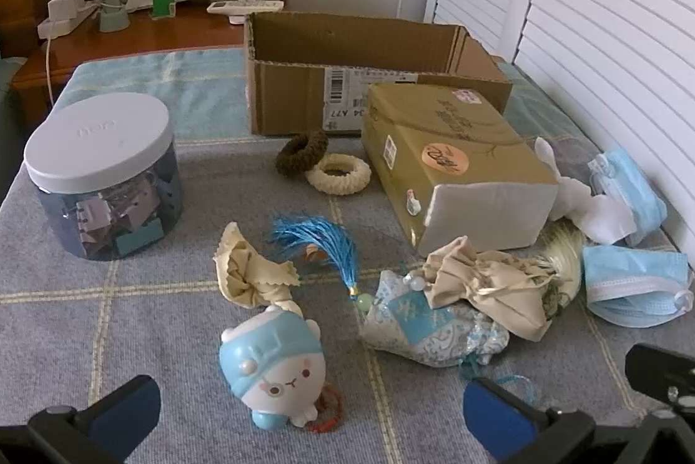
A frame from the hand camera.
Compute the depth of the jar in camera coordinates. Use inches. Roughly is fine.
9 in.

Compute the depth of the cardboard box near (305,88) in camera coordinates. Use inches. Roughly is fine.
13 in.

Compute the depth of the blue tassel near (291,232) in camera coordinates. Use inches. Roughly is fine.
11 in.

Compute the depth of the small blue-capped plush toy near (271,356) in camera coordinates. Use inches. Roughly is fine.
8 in.

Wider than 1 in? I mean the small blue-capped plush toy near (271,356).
Yes.

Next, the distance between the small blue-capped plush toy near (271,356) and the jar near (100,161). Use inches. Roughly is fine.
6 in.

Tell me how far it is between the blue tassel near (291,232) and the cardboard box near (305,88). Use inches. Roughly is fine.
5 in.

